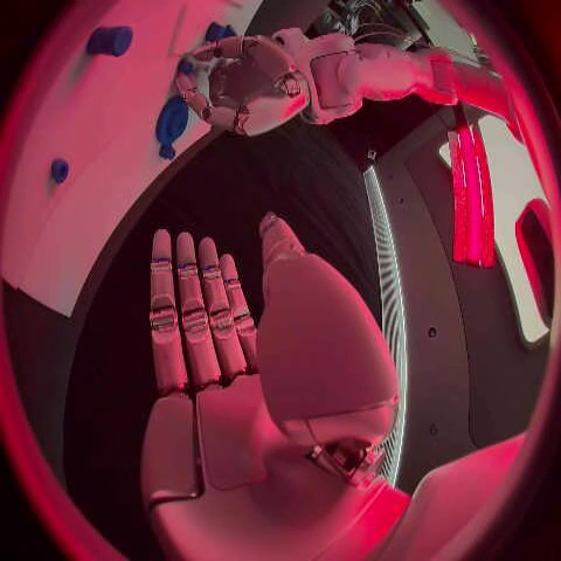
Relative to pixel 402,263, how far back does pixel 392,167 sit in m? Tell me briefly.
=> That's about 0.32 meters.
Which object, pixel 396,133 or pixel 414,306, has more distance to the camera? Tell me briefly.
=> That would be pixel 396,133.
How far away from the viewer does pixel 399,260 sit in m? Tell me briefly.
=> 1.68 meters or so.
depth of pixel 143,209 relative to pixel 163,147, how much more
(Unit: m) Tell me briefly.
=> Approximately 0.04 meters.
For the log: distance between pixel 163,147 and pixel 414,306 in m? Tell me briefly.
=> Roughly 2.13 meters.
